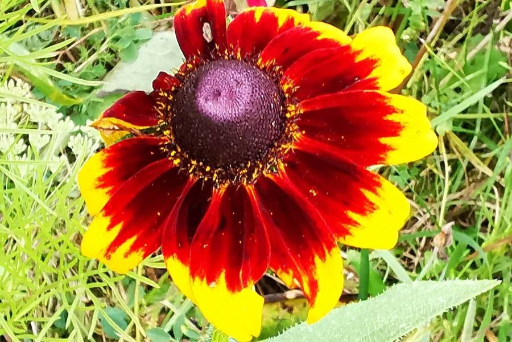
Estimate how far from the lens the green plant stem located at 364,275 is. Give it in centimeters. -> 19.0
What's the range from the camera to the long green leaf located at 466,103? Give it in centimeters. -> 19.7
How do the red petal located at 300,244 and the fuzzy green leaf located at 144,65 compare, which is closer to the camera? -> red petal
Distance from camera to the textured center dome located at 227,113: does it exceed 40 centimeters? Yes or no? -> No.
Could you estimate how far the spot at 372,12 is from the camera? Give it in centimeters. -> 21.5
